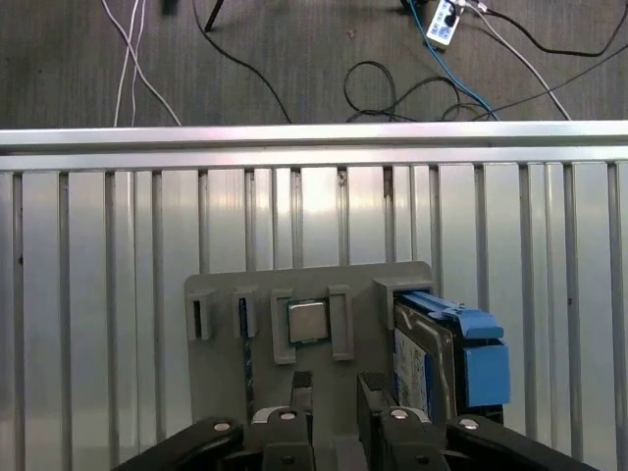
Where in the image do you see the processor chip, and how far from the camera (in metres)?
(307,320), 0.315 metres

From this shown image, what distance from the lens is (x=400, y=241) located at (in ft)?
1.101

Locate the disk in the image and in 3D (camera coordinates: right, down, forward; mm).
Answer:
(424, 365), at (64, 71, 221)

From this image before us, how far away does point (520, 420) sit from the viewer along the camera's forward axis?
33.4 cm

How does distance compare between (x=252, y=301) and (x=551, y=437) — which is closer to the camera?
(x=252, y=301)

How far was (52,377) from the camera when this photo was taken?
0.329 meters

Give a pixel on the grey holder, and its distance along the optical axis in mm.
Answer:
(215, 392), 322 mm

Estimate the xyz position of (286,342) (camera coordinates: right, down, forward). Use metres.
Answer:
(-0.021, 0.083, 0.315)

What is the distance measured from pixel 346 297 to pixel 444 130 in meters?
0.168

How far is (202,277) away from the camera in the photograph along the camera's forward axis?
0.325 m

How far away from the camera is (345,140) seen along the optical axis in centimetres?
33.9

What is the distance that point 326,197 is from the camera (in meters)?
0.336

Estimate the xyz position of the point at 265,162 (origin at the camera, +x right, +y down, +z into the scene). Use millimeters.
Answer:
(-40, -67, 337)

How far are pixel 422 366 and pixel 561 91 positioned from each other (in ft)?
4.392

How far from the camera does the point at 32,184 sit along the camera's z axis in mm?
332

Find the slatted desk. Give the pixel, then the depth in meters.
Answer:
(99, 293), 0.331 meters

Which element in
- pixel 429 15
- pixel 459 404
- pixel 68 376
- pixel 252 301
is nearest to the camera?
pixel 459 404

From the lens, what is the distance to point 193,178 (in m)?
0.335

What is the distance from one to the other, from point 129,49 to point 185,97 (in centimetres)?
23.3

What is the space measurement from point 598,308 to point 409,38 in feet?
3.611

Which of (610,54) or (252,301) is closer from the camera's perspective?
(252,301)
